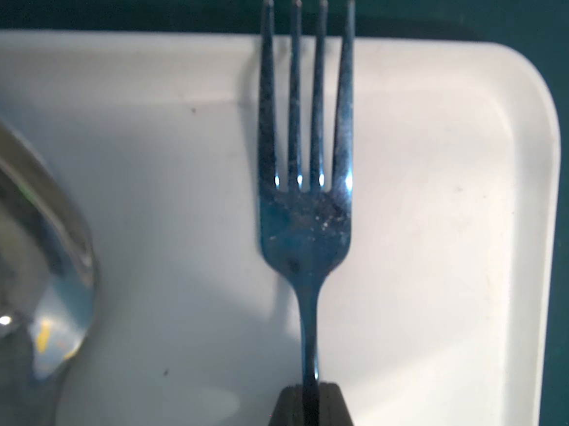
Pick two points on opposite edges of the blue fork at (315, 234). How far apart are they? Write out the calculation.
True span ≈ 2.3 cm
Endpoints: (260, 233), (349, 235)
Span in the image = √((349 − 260)² + (235 − 233)²) = 89 px
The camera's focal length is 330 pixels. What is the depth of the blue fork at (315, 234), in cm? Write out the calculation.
Distance from the camera = focal length × true span ÷ span in the image = 330 × 2.3 ÷ 89 = 8.5 cm
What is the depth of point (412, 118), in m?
0.098
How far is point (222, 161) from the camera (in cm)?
7.9
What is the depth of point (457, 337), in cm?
12.5
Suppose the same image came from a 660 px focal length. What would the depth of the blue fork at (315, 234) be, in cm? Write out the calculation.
Distance from the camera = focal length × true span ÷ span in the image = 660 × 2.3 ÷ 89 = 17.1 cm
